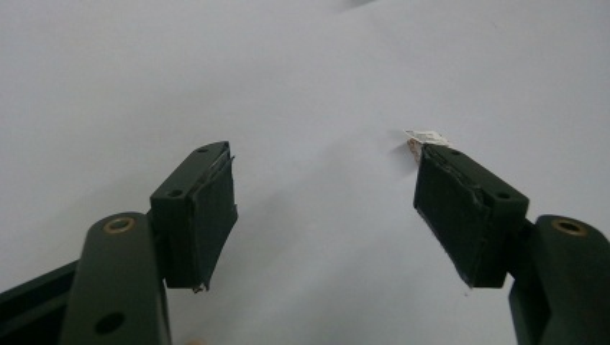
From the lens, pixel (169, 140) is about fourteen centimetres away.
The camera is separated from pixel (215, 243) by nine centimetres.
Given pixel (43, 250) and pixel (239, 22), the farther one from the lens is pixel (239, 22).
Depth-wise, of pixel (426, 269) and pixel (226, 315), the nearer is pixel (226, 315).
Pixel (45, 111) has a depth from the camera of fourteen centimetres.
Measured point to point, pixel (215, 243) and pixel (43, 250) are seven centimetres apart.
